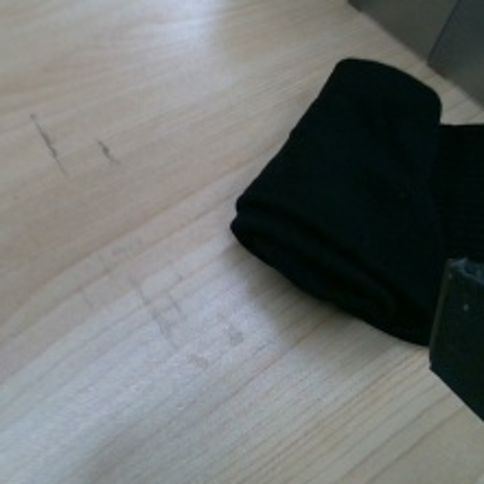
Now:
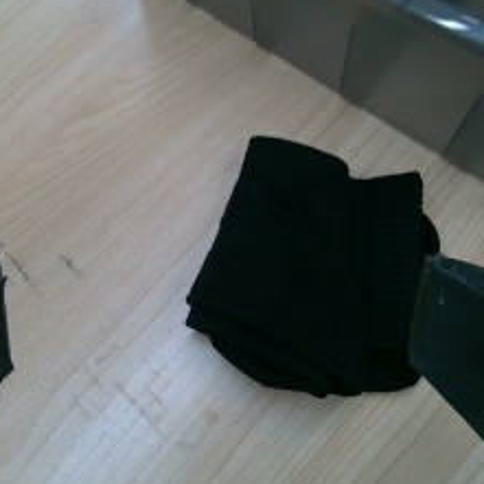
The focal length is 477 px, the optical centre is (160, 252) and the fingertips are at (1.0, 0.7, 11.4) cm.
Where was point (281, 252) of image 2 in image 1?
[359, 167]
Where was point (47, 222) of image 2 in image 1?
[90, 106]
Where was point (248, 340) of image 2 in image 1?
[309, 244]
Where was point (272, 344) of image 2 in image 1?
[336, 253]
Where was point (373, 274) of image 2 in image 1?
[456, 210]
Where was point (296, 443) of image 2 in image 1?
[330, 383]
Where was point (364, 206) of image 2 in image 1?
[452, 150]
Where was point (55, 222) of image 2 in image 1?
[100, 108]
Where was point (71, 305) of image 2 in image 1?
[98, 190]
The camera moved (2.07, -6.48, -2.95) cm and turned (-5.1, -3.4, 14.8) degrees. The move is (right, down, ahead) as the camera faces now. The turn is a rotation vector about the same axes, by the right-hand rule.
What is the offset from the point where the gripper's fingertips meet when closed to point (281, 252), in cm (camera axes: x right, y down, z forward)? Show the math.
In image 1: (359, 167)
Lens distortion: small
With the camera's turn undone = (359, 167) rotated by (5.1, 3.4, -14.8) degrees = (363, 65)
Disparity in y = 65 - 252 = -187 px
Pixels from centre = 65 - 252 = -187 px
Depth = (focal length * move down - pixels from centre * move ahead) / disparity = (477 * (-6.48) - (-187) * (-2.95)) / (-187) = (-3090.96 - 551.65) / (-187) = -3642.61 / (-187) = 19.5 cm
Right of the camera = (x - centre x) * depth / focal length = (281 - 160) * 19.5 / 477 = 4.9 cm
Down from the camera = (y - centre y) * depth / focal length = (252 - 252) * 19.5 / 477 = 0.0 cm
From the fingertips = (right, down, depth) - fingertips = (4.9, 0.0, 19.5) - (1.0, 0.7, 11.4) = (3.9, -0.7, 8.1) cm
Between the fingers? no
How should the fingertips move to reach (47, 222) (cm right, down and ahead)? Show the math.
In image 1: (90, 106)
Lens distortion: small
With the camera's turn undone = (90, 106) rotated by (5.1, 3.4, -14.8) degrees = (76, 80)
Disparity in y = 80 - 222 = -142 px
Pixels from centre = 80 - 252 = -172 px
Depth = (focal length * move down - pixels from centre * move ahead) / disparity = (477 * (-6.48) - (-172) * (-2.95)) / (-142) = (-3090.96 - 507.4) / (-142) = -3598.36 / (-142) = 25.3 cm
Right of the camera = (x - centre x) * depth / focal length = (47 - 160) * 25.3 / 477 = -6.0 cm
Down from the camera = (y - centre y) * depth / focal length = (222 - 252) * 25.3 / 477 = -1.6 cm
From the fingertips = (right, down, depth) - fingertips = (-6.0, -1.6, 25.3) - (1.0, 0.7, 11.4) = (-7.0, -2.3, 13.9) cm
Between the fingers? no
